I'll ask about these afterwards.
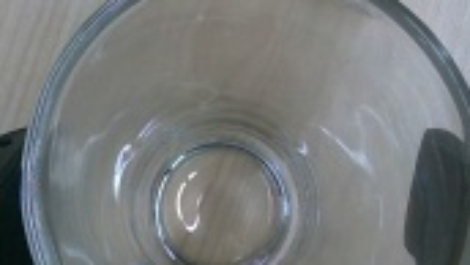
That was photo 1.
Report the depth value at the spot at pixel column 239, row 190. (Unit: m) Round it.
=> 0.18
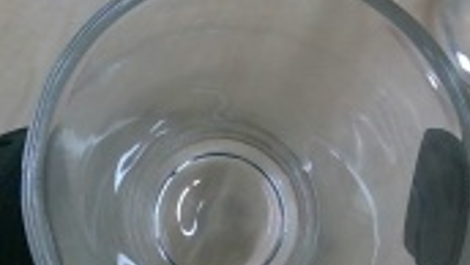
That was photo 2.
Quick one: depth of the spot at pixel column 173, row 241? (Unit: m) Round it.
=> 0.18
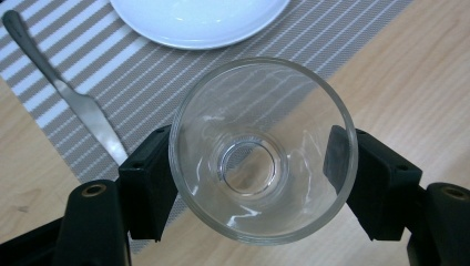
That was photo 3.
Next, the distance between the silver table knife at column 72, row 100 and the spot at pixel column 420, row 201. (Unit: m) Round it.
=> 0.27
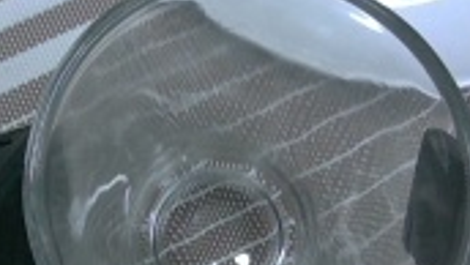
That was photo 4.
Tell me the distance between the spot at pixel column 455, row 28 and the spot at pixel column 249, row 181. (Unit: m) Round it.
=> 0.09
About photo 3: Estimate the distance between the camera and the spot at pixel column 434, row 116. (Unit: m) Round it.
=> 0.22
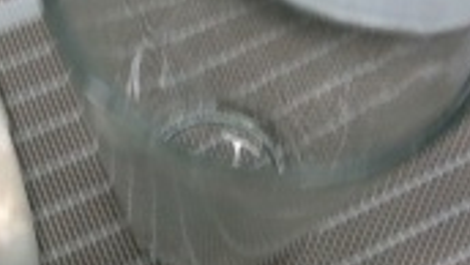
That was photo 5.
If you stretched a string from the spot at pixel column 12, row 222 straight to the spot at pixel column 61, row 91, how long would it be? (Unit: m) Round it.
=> 0.04
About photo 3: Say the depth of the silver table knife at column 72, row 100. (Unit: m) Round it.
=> 0.23
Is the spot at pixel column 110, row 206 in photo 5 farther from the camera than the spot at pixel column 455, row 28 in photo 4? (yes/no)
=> No.
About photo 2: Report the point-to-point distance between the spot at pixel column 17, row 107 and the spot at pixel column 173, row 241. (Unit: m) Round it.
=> 0.09
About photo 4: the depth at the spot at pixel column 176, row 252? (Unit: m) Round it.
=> 0.18
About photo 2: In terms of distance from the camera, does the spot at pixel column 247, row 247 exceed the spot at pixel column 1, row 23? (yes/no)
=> No.
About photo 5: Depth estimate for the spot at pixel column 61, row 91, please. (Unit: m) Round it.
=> 0.19
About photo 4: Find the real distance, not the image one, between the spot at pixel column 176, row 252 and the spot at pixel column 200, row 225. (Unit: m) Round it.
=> 0.01
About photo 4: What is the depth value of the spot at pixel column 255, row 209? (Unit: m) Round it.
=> 0.18
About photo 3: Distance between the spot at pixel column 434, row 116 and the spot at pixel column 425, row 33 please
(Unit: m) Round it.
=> 0.08
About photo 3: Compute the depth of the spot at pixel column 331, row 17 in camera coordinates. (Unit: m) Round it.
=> 0.24
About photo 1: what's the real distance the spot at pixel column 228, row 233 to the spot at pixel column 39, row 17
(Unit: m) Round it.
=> 0.10
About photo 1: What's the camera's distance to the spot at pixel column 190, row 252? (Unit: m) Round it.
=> 0.18
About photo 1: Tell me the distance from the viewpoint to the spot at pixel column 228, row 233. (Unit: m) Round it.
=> 0.18
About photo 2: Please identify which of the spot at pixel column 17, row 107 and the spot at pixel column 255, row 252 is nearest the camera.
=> spot at pixel column 255, row 252
